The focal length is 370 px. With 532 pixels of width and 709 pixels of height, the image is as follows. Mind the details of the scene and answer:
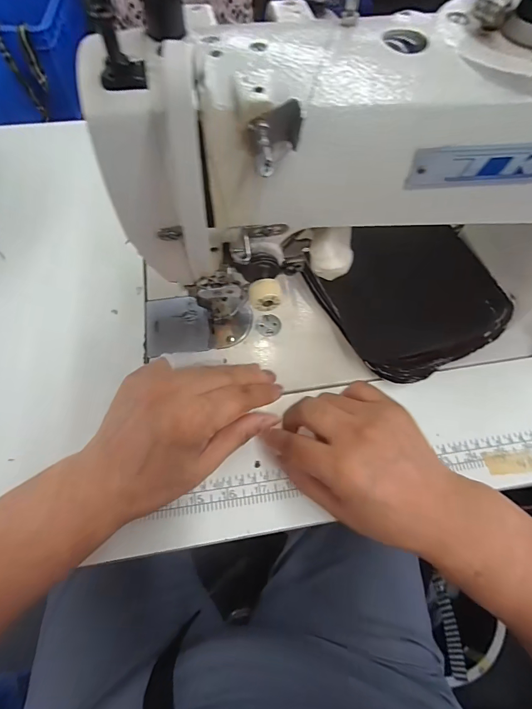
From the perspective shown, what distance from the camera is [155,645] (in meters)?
0.40

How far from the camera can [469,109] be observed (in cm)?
16.4

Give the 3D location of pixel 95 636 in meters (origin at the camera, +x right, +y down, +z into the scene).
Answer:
(-0.180, 0.299, 0.393)

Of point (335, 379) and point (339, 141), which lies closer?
point (339, 141)

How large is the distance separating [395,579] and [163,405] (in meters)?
0.39

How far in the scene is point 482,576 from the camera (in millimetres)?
221

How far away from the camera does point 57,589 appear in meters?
0.44

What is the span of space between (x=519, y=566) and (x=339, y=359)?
0.19 meters

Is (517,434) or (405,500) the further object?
(517,434)

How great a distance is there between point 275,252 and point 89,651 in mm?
445

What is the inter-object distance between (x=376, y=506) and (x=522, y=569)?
3.50 inches

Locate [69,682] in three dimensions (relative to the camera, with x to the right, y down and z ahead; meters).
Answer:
(-0.199, 0.332, 0.376)

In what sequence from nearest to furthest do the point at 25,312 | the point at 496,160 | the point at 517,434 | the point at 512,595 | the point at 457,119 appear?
the point at 457,119 < the point at 496,160 < the point at 512,595 < the point at 517,434 < the point at 25,312

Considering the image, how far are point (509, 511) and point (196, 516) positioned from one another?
217 mm

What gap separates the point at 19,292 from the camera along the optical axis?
1.204ft

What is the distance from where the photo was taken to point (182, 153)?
0.17 m

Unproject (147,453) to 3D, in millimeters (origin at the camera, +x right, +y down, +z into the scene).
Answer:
(-67, 56, 209)

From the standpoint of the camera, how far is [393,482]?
0.23 m

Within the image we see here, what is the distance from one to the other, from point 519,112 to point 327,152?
8.9 centimetres

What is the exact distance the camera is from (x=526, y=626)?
0.22 metres

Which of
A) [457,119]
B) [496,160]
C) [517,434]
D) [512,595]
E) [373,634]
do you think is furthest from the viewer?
[373,634]

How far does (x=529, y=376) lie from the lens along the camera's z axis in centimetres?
34.9
